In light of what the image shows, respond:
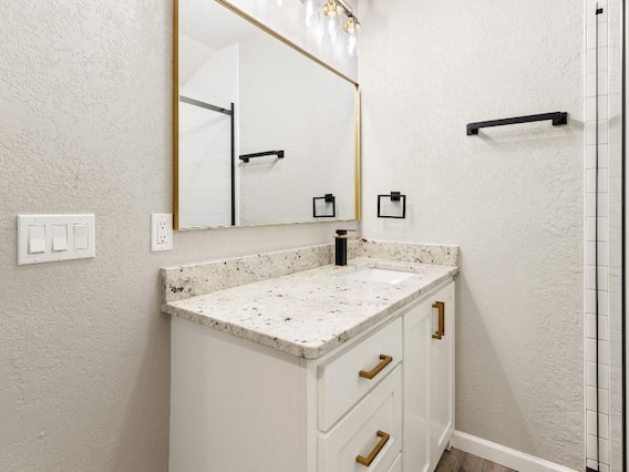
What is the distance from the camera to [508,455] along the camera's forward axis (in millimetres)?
1623

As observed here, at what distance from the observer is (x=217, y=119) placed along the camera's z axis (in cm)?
126

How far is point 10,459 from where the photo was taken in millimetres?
801

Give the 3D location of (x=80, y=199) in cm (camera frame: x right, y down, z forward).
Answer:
(-59, -9, 90)

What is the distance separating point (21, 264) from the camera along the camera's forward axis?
2.64 feet

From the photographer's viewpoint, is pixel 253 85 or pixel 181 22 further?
pixel 253 85

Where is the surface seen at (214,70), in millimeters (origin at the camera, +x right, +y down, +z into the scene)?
(-337, -556, 1227)

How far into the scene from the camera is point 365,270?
5.85ft

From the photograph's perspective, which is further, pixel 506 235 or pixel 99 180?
pixel 506 235

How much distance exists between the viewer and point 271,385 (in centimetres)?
83

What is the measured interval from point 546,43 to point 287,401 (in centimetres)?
169

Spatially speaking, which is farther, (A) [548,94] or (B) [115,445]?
(A) [548,94]

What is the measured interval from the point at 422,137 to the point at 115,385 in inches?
63.6

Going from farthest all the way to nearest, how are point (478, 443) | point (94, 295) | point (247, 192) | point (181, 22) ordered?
point (478, 443) → point (247, 192) → point (181, 22) → point (94, 295)

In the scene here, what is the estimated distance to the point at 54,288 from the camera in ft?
2.84

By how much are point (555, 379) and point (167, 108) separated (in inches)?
70.1

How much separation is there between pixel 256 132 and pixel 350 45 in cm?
83

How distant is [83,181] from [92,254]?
0.61ft

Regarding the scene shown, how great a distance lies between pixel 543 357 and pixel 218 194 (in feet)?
4.81

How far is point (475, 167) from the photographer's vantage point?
1.68 meters

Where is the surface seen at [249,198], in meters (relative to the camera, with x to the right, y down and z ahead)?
(-0.25, -0.14, 1.39)

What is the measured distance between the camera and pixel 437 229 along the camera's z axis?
179cm

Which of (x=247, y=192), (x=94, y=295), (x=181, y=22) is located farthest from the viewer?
(x=247, y=192)
